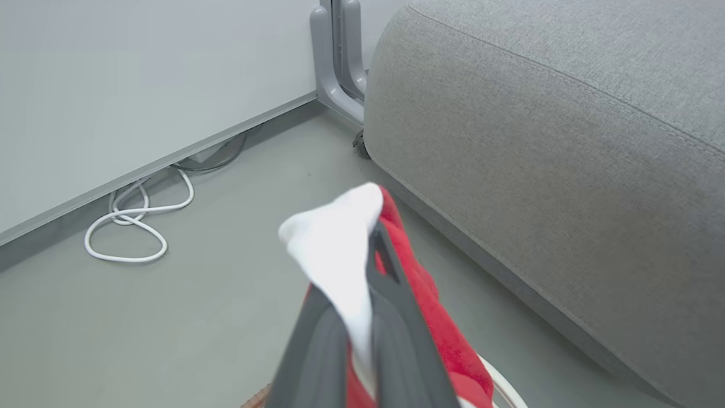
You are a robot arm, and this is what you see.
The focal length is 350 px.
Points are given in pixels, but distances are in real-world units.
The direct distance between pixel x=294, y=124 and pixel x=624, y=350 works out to 70.2 cm.
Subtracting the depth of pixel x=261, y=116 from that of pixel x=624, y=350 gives -36.4 cm.
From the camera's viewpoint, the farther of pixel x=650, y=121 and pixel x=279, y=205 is pixel x=279, y=205.
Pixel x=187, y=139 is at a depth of 61.9 cm.
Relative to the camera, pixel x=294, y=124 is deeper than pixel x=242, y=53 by 20.1 cm.
